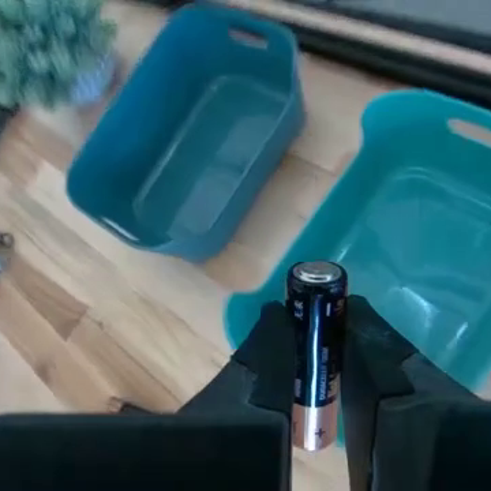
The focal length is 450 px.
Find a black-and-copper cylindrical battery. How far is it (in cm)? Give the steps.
Location: (318, 278)
Edge pixels: (316, 262), (316, 449)
Apparent size = 449 − 262 = 187 px
True size ≈ 3.9 cm
Distance from the camera = focal length × true size ÷ apparent size = 450 × 3.9 ÷ 187 = 9.4 cm
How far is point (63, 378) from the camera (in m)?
0.419
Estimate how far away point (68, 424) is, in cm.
3.7
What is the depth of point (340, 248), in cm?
34.8
